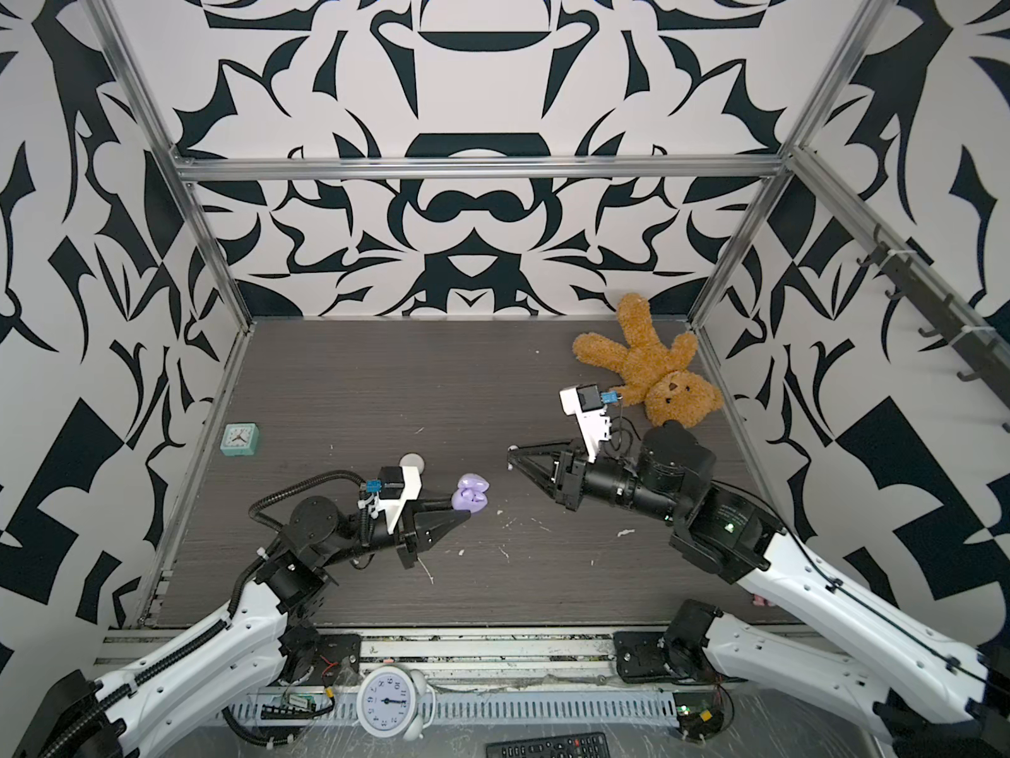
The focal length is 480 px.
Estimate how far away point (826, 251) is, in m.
0.87
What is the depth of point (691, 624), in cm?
66.9
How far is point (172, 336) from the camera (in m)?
0.99
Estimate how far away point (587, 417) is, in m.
0.58
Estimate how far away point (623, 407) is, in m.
1.06
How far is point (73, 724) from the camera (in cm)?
41.1
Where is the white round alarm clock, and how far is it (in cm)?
(392, 700), 69.8 cm
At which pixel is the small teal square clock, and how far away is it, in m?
(242, 438), 0.990 m
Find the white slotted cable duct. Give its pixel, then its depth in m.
(450, 707), 0.720 m
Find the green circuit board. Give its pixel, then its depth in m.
(700, 715), 0.718 m
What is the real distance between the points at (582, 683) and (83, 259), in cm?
100.7
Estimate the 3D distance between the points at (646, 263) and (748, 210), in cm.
23.0
